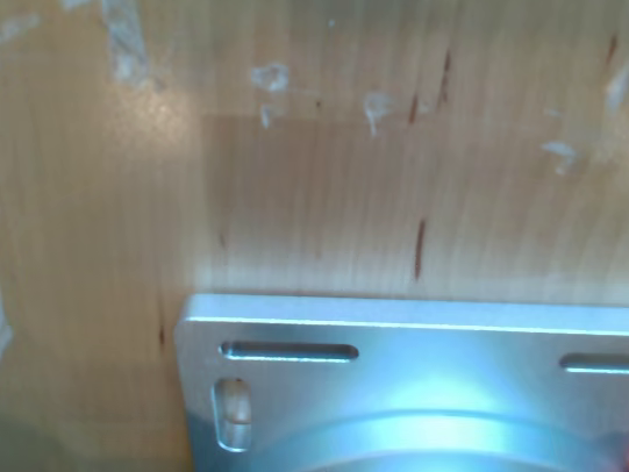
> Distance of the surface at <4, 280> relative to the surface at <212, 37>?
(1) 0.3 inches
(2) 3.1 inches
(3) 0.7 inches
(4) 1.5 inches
2
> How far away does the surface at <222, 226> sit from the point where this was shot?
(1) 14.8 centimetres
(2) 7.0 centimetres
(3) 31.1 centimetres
1
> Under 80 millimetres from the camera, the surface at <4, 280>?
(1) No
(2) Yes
1
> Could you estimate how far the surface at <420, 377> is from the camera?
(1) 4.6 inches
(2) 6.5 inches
2
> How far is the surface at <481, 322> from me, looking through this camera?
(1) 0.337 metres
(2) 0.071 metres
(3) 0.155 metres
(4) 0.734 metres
3
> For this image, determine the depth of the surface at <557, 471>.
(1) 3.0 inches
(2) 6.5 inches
2
